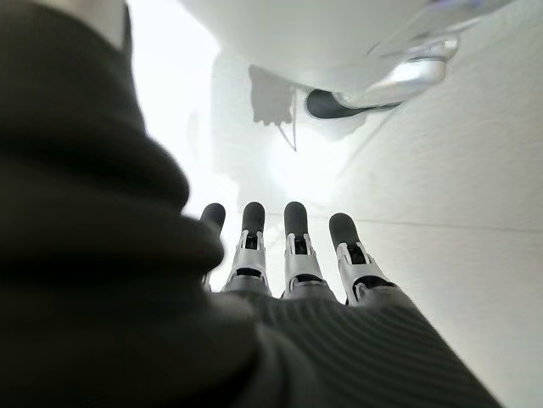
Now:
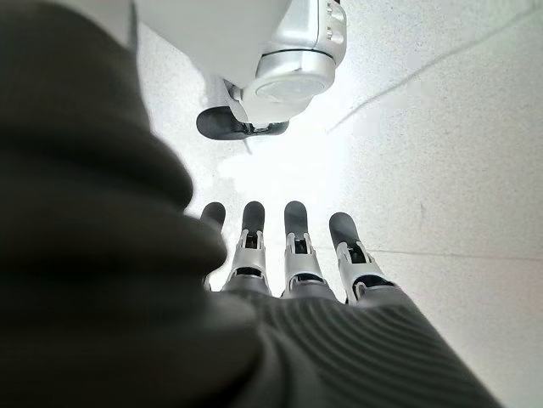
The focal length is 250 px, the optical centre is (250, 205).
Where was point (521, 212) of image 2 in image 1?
[510, 193]
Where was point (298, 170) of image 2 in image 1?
[268, 151]
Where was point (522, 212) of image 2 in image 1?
[511, 193]
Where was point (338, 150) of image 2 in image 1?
[308, 130]
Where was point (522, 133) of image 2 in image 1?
[509, 106]
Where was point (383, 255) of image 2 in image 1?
hidden
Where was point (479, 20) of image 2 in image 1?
out of view
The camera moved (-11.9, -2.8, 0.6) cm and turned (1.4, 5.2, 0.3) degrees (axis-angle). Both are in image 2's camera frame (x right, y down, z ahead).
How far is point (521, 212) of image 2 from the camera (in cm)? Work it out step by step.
In image 1: (510, 193)
Lens distortion: too large to triangulate
Depth by eye ≈ 54.6 cm
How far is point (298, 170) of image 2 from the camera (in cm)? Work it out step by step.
In image 1: (268, 151)
Lens distortion: small
Without the rotation = (268, 151) rotated by (-1.4, -5.2, -0.3) degrees = (245, 157)
Disparity in x = 245 - 298 = -53 px
Pixels from centre = 245 - 250 = -5 px
Depth = (focal length * move right - pixels from centre * move ahead) / disparity = (250 * (-11.9) - (-5) * 0.6) / (-53) = (-2975 - (-3)) / (-53) = -2972 / (-53) = 56.1 cm
